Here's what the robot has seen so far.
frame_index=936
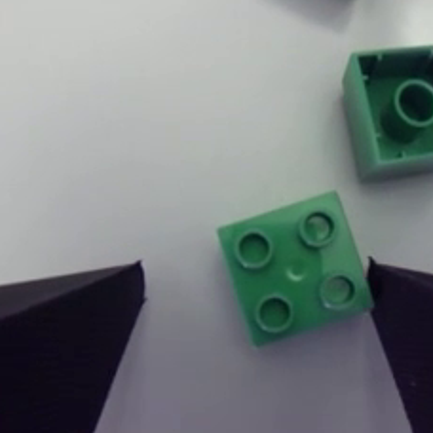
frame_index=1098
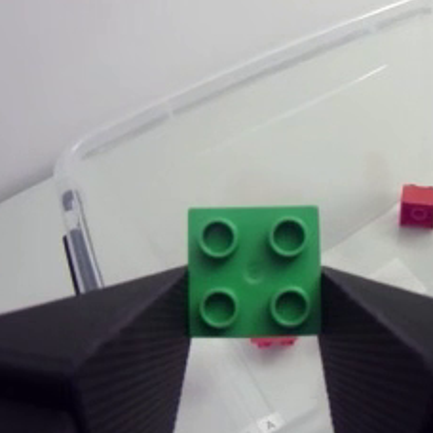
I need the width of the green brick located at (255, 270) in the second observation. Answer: 0.031m
